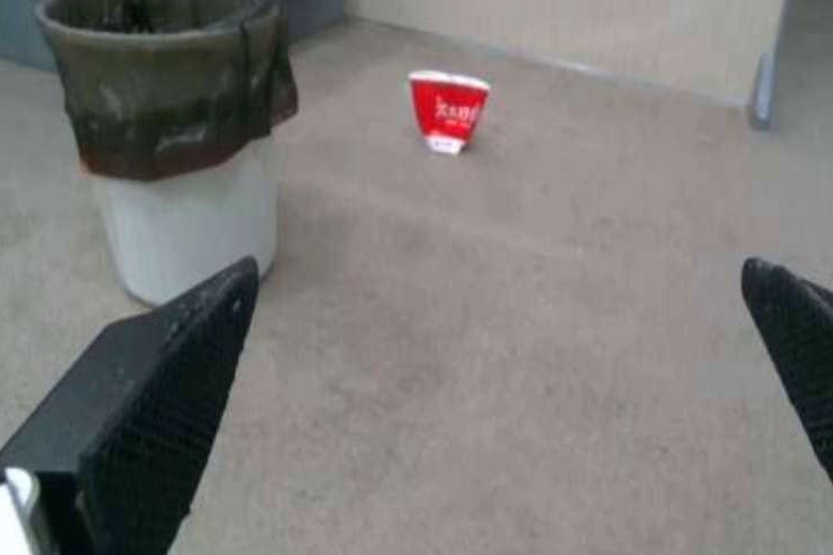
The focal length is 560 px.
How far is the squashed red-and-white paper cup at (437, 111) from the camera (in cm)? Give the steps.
Physical span ≈ 12.4 cm
Endpoints: (414, 107), (478, 118)
Span in pixels = √((478 - 414)² + (118 - 107)²) = 65 px
Distance from the camera = focal length × physical span / span in pixels = 560 × 12.4 / 65 = 106.8 cm
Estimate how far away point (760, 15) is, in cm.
140.8
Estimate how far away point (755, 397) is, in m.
0.58
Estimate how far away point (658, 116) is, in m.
1.36
